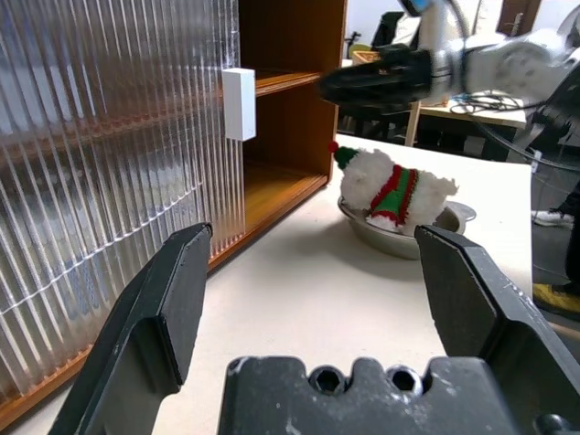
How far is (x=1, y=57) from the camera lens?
0.175 m

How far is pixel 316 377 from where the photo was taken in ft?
0.204

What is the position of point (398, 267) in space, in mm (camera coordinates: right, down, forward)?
(115, 53, 381)

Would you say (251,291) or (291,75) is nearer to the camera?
(251,291)

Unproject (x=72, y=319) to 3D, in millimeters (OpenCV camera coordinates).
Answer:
(-150, 70, 245)

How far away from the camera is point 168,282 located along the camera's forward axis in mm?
75

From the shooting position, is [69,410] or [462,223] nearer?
[69,410]

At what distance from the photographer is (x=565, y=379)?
0.060 m

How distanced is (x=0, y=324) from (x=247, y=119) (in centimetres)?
23.0

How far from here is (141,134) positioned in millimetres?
255

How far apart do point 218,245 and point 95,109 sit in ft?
0.587

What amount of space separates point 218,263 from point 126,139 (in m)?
0.160

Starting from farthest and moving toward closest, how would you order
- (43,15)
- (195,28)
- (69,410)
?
(195,28) > (43,15) > (69,410)

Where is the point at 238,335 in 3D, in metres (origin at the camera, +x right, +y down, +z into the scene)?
(-0.042, 0.098, 0.295)

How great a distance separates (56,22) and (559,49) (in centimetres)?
39.5

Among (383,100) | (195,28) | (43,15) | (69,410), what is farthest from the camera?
(383,100)

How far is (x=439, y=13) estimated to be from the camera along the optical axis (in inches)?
13.53

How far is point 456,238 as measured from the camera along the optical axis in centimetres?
9.4

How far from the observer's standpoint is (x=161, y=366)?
0.073m

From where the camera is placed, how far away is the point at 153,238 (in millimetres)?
286

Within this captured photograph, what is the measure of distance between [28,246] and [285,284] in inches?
8.44

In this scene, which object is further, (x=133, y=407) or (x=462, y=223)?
(x=462, y=223)

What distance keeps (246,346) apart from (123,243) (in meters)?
0.123
